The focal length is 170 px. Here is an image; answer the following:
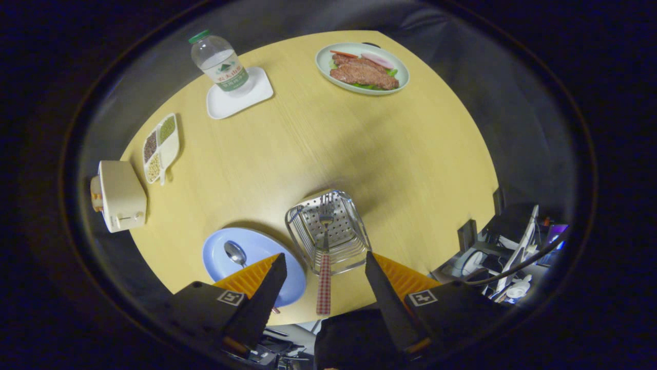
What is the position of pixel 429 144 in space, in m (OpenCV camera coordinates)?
(0.202, -0.113, 0.292)

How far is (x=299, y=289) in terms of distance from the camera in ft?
0.840

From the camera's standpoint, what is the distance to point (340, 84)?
0.248 m

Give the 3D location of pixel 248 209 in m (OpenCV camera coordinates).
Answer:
(-0.142, 0.035, 0.263)

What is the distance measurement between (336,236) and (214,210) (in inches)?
9.02

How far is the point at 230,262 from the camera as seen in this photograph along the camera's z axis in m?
0.255

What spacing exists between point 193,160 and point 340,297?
0.432 m

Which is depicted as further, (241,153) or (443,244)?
(443,244)

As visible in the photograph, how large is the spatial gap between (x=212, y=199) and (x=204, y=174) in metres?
0.057

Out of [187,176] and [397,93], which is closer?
[187,176]

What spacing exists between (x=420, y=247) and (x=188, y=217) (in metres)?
0.485

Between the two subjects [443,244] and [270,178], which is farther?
[443,244]

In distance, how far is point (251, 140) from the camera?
25.8 cm

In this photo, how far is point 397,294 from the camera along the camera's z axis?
0.076 metres

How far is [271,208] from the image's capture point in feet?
0.877

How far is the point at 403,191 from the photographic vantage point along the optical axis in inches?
11.39

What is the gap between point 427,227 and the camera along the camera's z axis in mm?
296

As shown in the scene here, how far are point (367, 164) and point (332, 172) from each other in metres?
0.063

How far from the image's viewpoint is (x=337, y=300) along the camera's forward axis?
279mm

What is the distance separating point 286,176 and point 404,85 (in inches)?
12.26

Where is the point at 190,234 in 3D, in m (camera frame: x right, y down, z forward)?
(-0.296, 0.101, 0.249)
